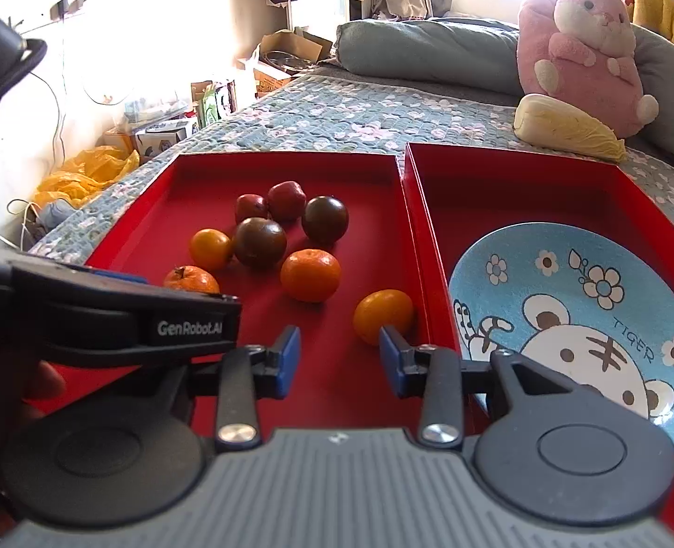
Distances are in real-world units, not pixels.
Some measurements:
A straight line from the spot at 562,239 to the spot at 494,372 would be 21.8 cm long.
distance from the spot at 273,412 to the spot at 514,153 is roughly 28.3 cm
The additional distance from the camera to the spot at 514,153, beyond the spot at 273,412, is 9.8 cm.
